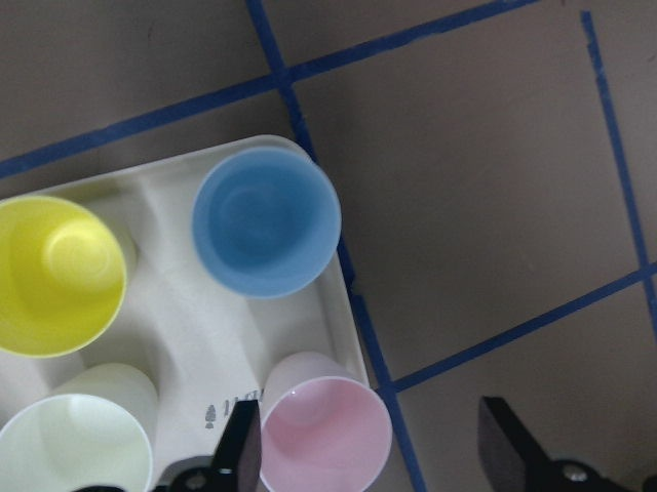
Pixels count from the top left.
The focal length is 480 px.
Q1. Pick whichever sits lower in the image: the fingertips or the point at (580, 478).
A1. In the image, the point at (580, 478) appears lower than the fingertips.

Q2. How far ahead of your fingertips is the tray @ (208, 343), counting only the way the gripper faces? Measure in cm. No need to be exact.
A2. It's 16 centimetres.

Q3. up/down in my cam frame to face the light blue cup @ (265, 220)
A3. Up, in the image.

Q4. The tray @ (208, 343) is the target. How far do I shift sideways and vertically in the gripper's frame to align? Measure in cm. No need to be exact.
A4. The sideways and vertical offset from the gripper's axis to the tray @ (208, 343) is 10 centimetres left and 3 centimetres down.

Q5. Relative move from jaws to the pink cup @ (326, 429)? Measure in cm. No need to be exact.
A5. Move 2 centimetres left, 9 centimetres down and 17 centimetres forward.

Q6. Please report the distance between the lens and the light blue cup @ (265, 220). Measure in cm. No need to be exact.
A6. I'd say 32 centimetres.

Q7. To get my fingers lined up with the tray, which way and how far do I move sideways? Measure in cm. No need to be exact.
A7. Roughly 10 centimetres left.

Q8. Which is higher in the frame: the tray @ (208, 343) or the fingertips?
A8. The tray @ (208, 343) is higher in the frame.

